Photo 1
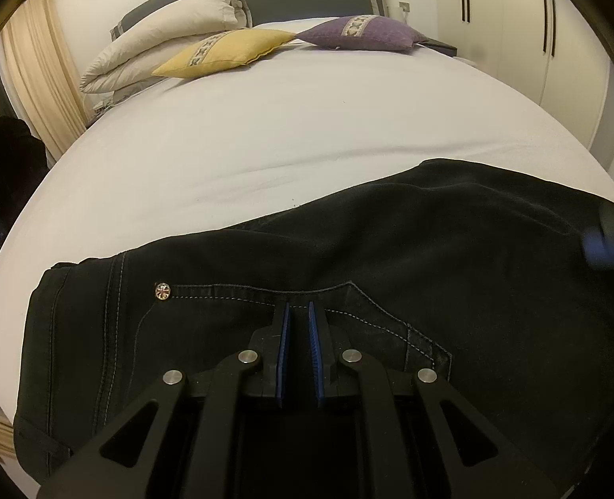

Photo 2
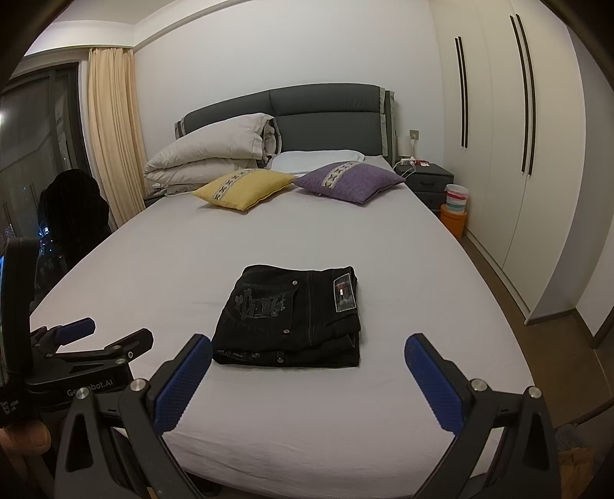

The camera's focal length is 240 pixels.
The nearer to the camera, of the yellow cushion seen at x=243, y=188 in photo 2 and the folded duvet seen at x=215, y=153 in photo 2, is the yellow cushion.
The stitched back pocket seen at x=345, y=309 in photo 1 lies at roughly fourteen centimetres from the camera.
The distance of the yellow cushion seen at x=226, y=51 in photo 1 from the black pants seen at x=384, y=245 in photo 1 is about eighty-two centimetres.
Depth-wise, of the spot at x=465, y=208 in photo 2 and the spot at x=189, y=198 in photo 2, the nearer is the spot at x=189, y=198 in photo 2.
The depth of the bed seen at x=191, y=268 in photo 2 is sixty-four centimetres.
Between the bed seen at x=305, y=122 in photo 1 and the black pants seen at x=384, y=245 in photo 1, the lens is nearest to the black pants.
